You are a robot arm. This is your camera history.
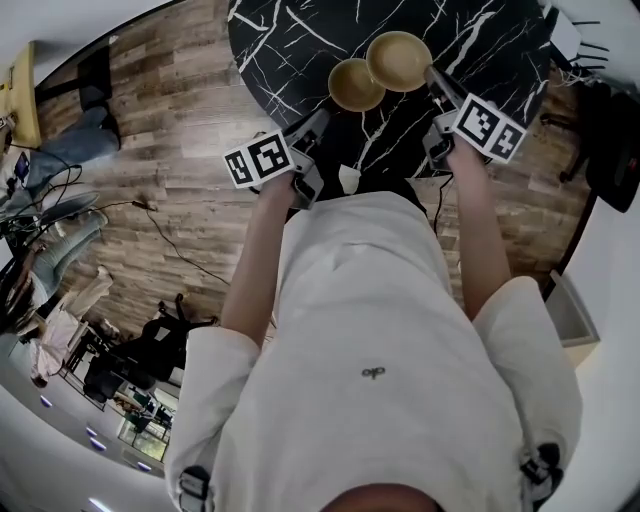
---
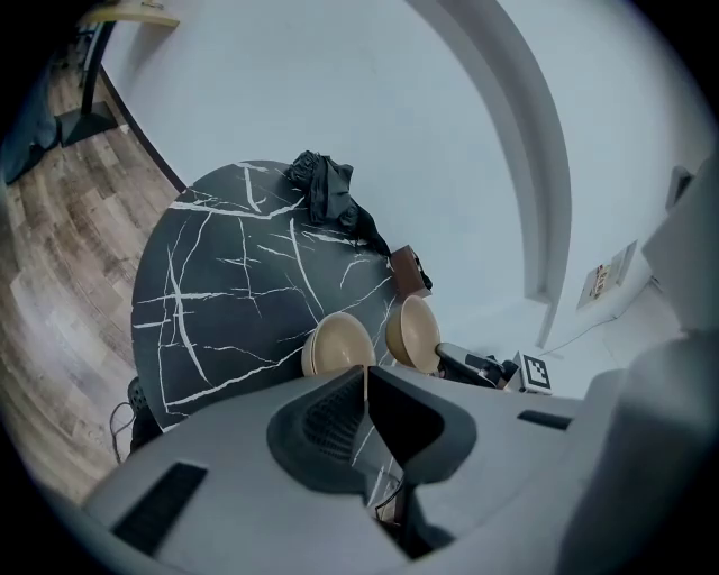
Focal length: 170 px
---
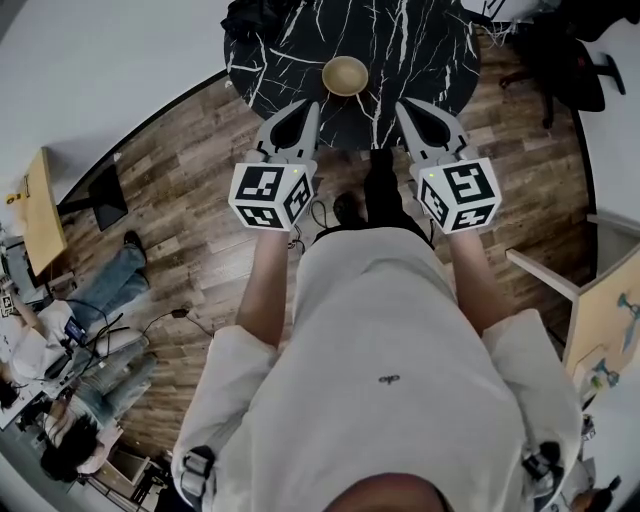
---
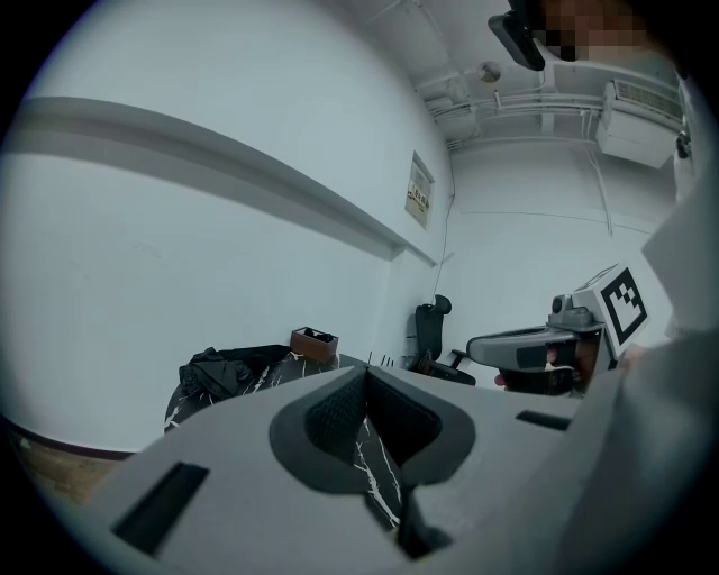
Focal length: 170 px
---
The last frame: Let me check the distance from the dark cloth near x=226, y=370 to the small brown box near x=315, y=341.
Roughly 15.6 inches.
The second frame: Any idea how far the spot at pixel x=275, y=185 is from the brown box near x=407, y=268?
Looks like 20.6 inches.
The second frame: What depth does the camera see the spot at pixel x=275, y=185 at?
It's roughly 11.0 inches from the lens.
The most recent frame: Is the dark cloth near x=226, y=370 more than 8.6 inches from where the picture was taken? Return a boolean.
True
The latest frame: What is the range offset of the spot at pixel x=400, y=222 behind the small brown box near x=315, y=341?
Roughly 15.2 inches farther from the camera.
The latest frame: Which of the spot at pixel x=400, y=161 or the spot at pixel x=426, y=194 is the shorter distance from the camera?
It's the spot at pixel x=400, y=161.
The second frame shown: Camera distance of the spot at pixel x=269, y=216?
Around 9.6 inches.
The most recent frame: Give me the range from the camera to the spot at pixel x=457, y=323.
It's roughly 63.1 inches from the lens.
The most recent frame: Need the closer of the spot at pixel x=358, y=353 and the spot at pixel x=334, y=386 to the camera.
The nearer one is the spot at pixel x=334, y=386.
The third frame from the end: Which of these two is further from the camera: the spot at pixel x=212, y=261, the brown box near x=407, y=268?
The brown box near x=407, y=268 sits farther back.
